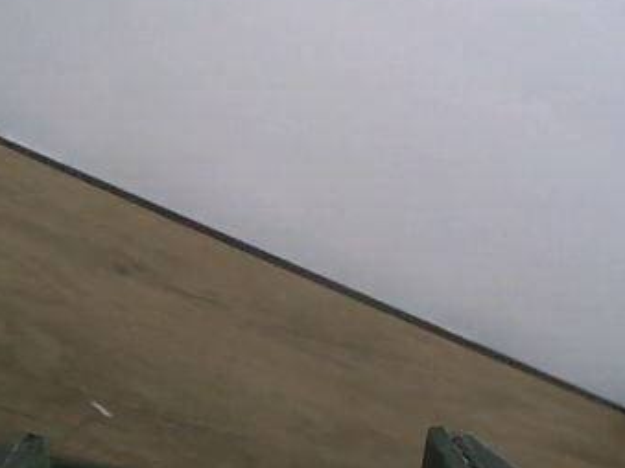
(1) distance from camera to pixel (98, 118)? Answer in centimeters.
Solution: About 65.4 cm
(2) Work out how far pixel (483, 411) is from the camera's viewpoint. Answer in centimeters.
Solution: About 78.6 cm
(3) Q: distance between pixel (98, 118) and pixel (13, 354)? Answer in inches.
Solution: About 10.0 in
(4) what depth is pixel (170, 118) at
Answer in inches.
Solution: About 26.1 in
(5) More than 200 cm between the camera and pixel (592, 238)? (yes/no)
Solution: No
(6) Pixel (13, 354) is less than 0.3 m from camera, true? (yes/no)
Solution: No
